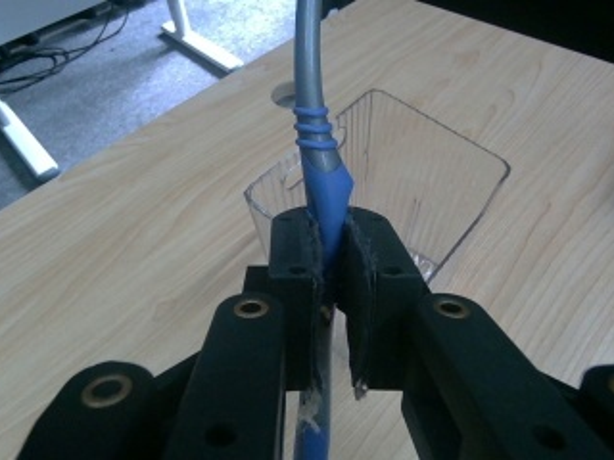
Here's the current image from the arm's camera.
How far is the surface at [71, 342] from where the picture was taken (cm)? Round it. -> about 28 cm
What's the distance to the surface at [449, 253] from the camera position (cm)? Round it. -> about 21 cm
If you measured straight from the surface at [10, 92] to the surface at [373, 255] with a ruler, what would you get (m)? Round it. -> about 1.88 m
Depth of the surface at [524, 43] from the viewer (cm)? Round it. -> about 48 cm
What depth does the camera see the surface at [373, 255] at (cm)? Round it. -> about 9 cm
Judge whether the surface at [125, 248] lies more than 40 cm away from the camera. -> nope
